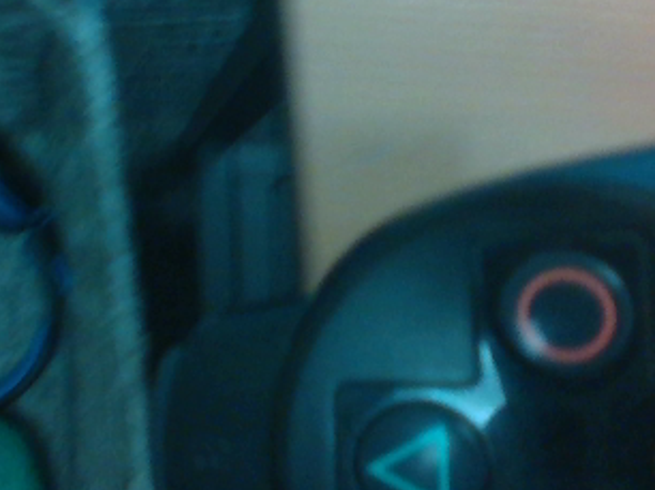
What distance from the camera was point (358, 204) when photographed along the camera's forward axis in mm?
300

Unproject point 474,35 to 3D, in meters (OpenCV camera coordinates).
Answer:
(0.034, -0.049, 0.305)

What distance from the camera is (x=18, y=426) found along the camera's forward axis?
2.235 ft

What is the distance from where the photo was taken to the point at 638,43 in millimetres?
310

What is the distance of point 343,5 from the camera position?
30.1cm

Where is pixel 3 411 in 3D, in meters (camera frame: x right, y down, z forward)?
(-0.170, 0.088, 0.679)

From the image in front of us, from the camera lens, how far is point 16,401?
0.682m

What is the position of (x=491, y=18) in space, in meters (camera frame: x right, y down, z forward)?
(0.038, -0.053, 0.306)

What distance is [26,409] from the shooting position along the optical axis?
0.684m

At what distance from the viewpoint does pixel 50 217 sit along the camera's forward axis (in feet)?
2.192

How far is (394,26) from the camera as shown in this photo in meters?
0.303

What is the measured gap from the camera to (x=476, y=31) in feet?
1.002
